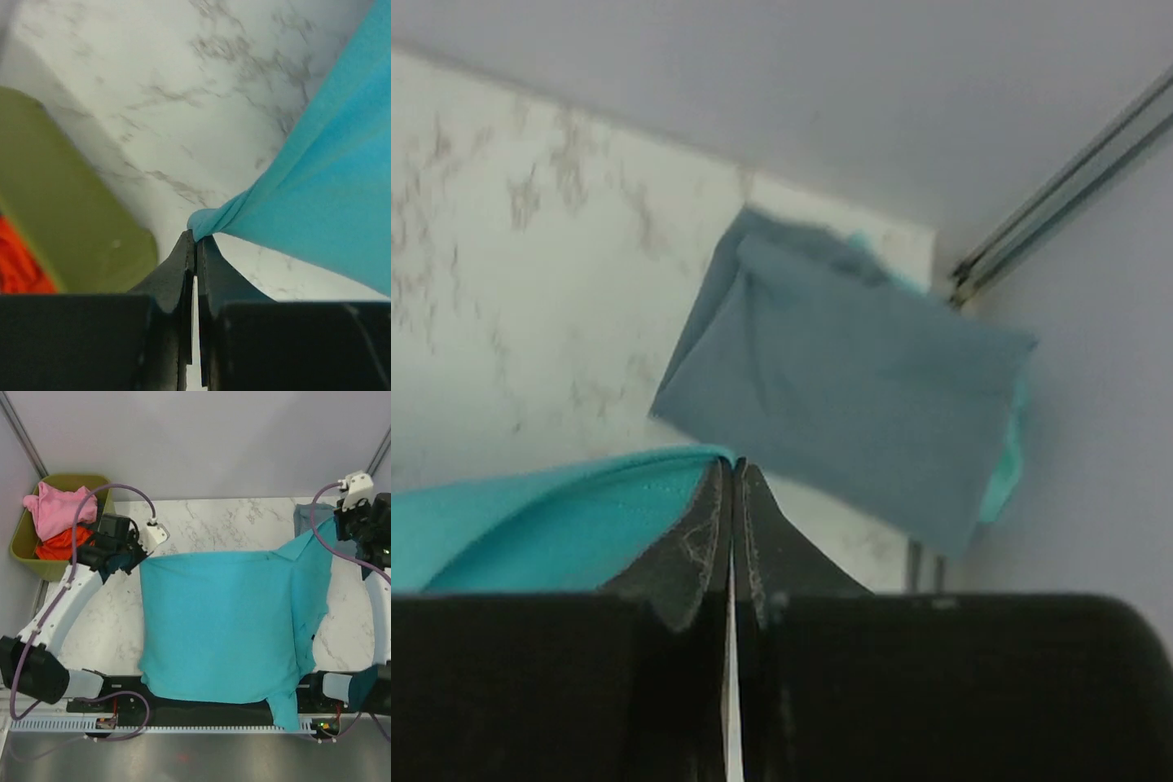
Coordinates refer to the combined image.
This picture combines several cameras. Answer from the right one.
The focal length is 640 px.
Hey, how wide's the folded grey-blue t-shirt near column 849, row 383, in centimetres? Answer in a sentence.
The breadth of the folded grey-blue t-shirt near column 849, row 383 is about 18 cm.
What is the longest dimension of the folded grey-blue t-shirt near column 849, row 383, in centimetres? Answer in a sentence.
Judging from the image, the folded grey-blue t-shirt near column 849, row 383 is about 28 cm long.
